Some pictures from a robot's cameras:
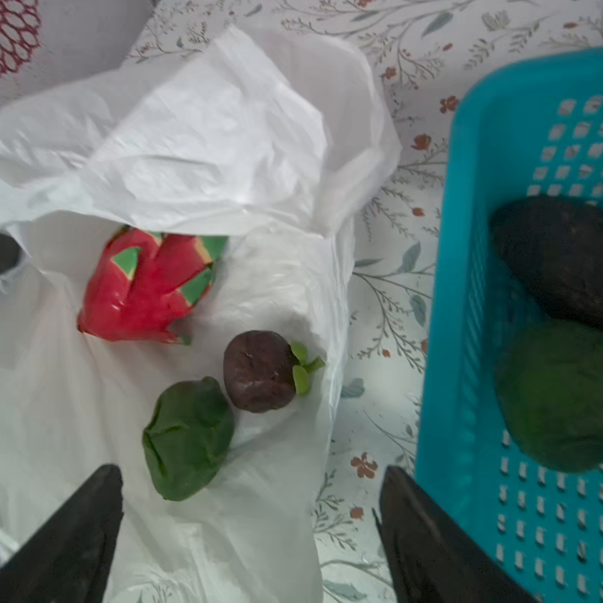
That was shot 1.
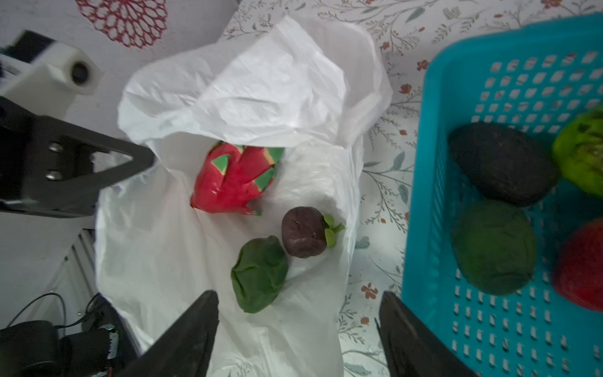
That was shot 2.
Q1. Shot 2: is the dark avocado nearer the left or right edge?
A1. right

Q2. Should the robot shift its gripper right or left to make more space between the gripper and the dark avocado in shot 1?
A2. left

